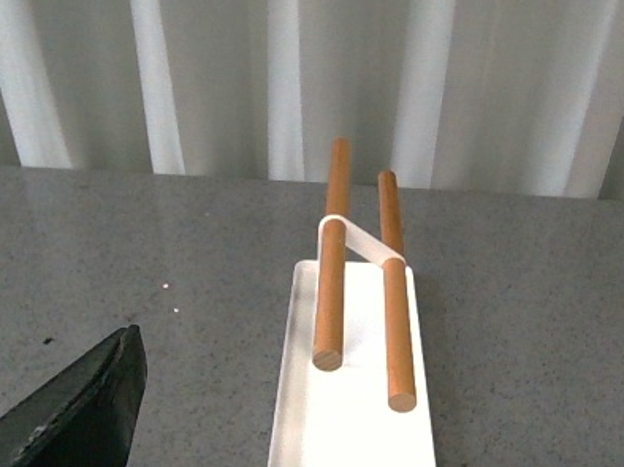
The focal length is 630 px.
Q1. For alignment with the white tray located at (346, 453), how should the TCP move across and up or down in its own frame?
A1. 0.003 m to the left, 0.261 m down

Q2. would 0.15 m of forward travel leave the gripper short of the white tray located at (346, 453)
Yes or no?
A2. Yes

